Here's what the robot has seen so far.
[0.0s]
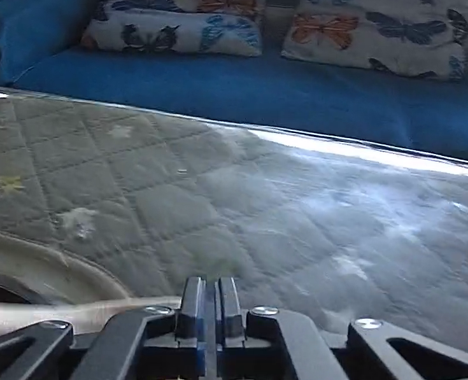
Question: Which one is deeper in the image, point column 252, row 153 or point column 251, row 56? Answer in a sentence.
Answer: That's point column 251, row 56.

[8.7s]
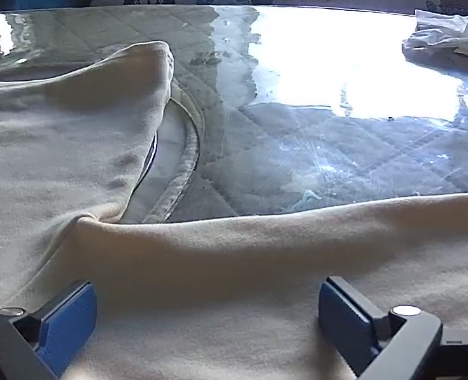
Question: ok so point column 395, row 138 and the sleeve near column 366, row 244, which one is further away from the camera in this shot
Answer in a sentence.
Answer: That's point column 395, row 138.

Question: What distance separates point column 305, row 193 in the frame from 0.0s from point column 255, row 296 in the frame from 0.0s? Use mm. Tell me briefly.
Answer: Somewhere around 104mm.

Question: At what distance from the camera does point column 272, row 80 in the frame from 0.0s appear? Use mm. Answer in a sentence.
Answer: It's 1331mm away.

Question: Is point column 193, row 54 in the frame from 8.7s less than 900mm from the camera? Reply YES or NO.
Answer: YES

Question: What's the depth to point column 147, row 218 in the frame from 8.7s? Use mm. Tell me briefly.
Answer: Approximately 215mm.

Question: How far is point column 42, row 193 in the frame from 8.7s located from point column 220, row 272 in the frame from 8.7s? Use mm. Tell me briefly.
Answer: Best guess: 120mm.

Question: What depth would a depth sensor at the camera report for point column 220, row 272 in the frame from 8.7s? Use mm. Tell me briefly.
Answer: 168mm from the camera.

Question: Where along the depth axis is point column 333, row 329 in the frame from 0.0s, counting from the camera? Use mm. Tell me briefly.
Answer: Around 233mm.

